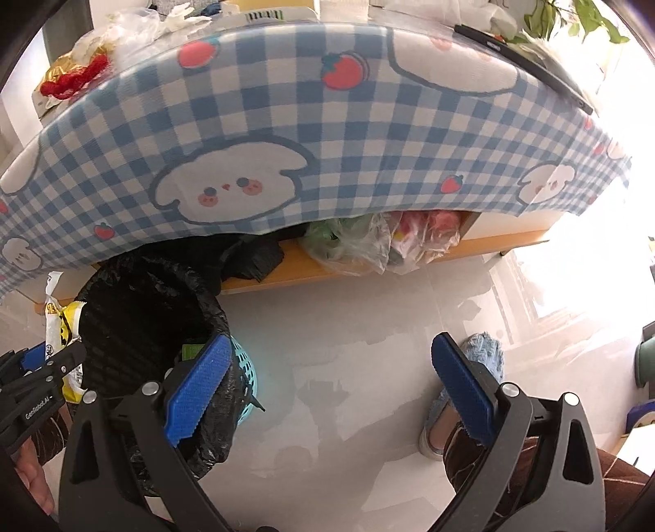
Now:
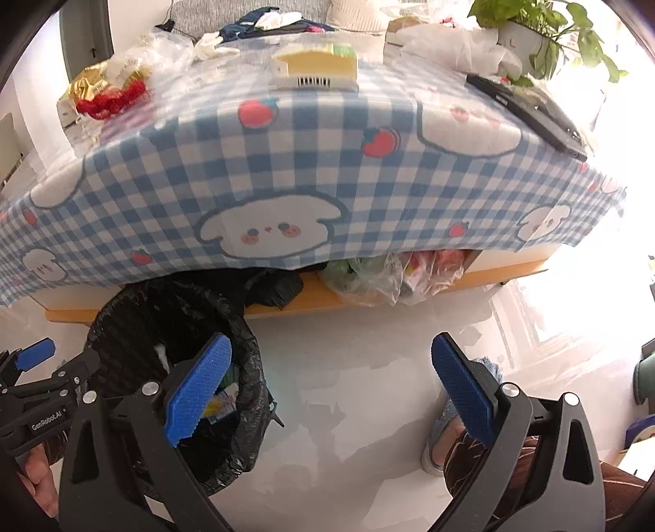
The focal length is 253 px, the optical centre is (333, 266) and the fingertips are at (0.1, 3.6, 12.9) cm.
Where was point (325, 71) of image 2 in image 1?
[278, 5]
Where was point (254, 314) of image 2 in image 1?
[232, 289]
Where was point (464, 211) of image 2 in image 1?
[456, 161]
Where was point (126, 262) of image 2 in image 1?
[91, 239]
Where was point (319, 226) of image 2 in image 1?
[283, 179]
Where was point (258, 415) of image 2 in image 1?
[228, 400]
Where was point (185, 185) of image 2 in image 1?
[131, 144]
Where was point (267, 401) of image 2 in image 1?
[240, 383]
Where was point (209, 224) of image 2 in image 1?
[163, 186]
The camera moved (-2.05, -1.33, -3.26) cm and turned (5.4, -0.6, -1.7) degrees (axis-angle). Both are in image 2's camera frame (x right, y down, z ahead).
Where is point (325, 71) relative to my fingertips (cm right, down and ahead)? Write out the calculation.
Same point in image 1: (278, 5)
Lens distortion: too large to triangulate
Estimated depth ≈ 12.6 cm
Right of the camera ≈ -0.5 cm
Down from the camera ≈ -12.5 cm
From the fingertips = (right, down, depth) - fingertips = (-0.5, -12.5, 12.6) - (0.1, 3.6, 12.9) = (-0.6, -16.1, -0.3) cm
If I closed now, would that point be between the fingertips? no
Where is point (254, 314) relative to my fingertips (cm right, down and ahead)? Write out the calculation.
Same point in image 1: (232, 289)
Lens distortion: too large to triangulate
Estimated depth ≈ 36.1 cm
Right of the camera ≈ -11.9 cm
Down from the camera ≈ 7.2 cm
From the fingertips = (right, down, depth) - fingertips = (-11.9, 7.2, 36.1) - (0.1, 3.6, 12.9) = (-12.0, 3.6, 23.2) cm
If I closed now, would that point be between the fingertips? no
